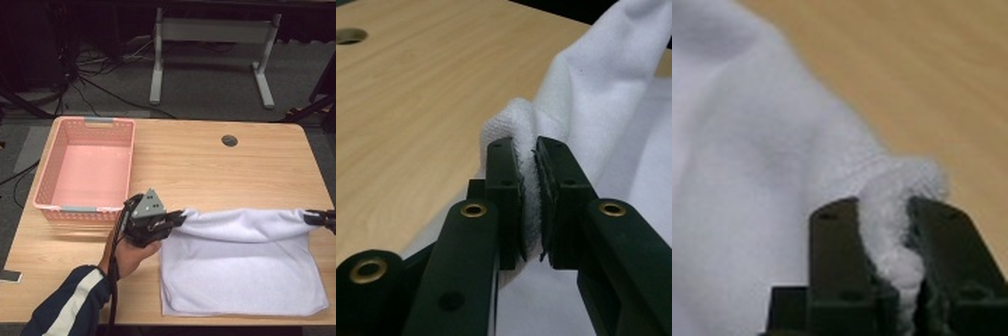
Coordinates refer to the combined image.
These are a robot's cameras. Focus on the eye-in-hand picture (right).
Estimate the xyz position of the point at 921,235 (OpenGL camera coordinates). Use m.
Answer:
(0.012, -0.010, -0.095)

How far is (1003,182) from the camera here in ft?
0.876

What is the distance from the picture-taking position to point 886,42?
342 millimetres

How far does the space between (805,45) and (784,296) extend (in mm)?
267

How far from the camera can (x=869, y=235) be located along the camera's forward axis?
0.100 m

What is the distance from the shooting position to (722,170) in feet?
0.638

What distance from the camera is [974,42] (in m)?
0.339

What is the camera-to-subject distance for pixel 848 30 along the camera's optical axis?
0.353 metres

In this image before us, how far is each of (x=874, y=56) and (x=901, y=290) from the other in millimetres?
257

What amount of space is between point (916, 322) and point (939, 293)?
10mm

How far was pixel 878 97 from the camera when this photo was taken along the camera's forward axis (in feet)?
1.015

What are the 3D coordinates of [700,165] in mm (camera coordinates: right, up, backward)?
(-44, 1, -199)

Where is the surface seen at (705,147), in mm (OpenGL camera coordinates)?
(-43, 6, -202)

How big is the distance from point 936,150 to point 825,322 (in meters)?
0.213

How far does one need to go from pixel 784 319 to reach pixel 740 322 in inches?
3.24

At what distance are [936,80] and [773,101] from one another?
0.137 metres

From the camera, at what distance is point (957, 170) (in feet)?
0.897

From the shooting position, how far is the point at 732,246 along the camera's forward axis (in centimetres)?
17.7
